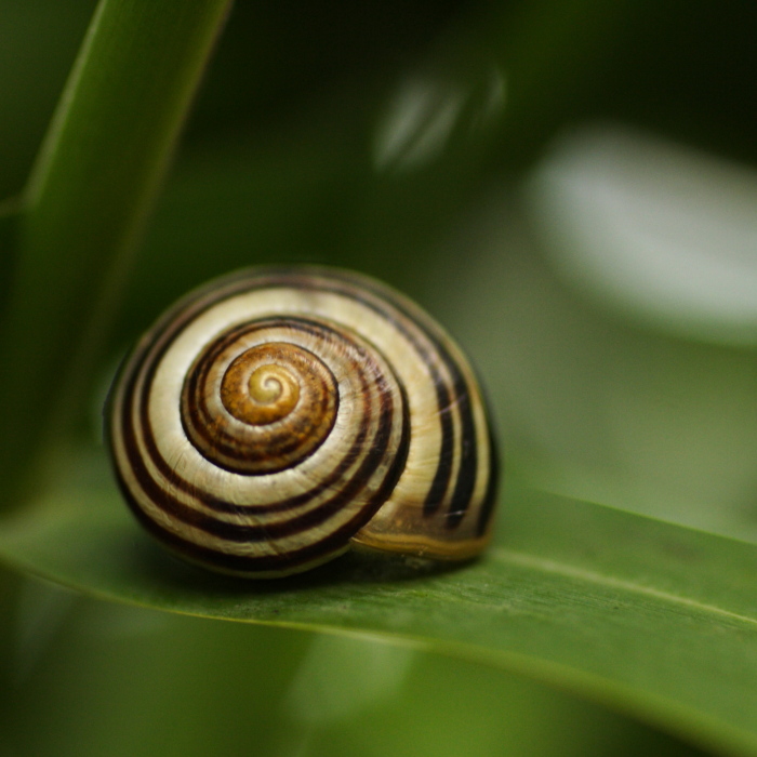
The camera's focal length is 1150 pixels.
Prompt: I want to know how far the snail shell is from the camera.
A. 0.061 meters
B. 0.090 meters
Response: A

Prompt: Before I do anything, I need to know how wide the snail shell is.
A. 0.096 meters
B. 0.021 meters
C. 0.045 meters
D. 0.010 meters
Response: B

